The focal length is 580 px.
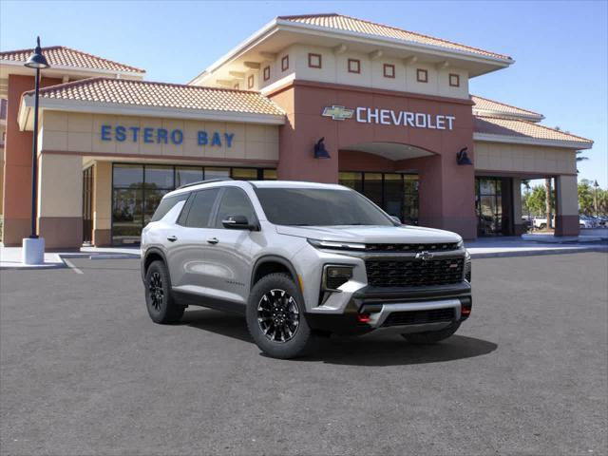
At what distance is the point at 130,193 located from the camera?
28.1 metres

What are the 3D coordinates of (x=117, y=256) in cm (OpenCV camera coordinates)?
(-677, 102, 2095)

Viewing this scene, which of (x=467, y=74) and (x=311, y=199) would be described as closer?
(x=311, y=199)

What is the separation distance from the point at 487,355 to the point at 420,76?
81.1ft

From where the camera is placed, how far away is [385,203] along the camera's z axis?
33.9m

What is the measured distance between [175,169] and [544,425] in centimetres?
2601

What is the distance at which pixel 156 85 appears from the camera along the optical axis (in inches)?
1078

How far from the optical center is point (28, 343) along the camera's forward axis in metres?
7.05

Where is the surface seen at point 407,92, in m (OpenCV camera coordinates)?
(5.06, -6.64, 28.34)

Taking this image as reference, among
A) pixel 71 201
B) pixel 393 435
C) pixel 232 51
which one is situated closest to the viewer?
pixel 393 435

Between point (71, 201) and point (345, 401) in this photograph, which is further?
point (71, 201)

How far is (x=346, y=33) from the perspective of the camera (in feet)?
83.4

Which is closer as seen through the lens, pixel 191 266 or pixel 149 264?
pixel 191 266

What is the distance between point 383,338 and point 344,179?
25812mm

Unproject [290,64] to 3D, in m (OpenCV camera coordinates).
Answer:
(-0.62, -7.43, 26.20)

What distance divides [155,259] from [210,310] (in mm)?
1458

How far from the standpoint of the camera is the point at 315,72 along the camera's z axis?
26.2m

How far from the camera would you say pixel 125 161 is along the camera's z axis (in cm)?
2767

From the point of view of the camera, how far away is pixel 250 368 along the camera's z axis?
5.74 meters

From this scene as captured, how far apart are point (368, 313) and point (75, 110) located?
68.0 feet

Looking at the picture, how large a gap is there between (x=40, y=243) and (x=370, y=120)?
15.8 m

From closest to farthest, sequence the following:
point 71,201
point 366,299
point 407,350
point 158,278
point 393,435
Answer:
1. point 393,435
2. point 366,299
3. point 407,350
4. point 158,278
5. point 71,201

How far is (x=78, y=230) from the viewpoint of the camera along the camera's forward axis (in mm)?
23531
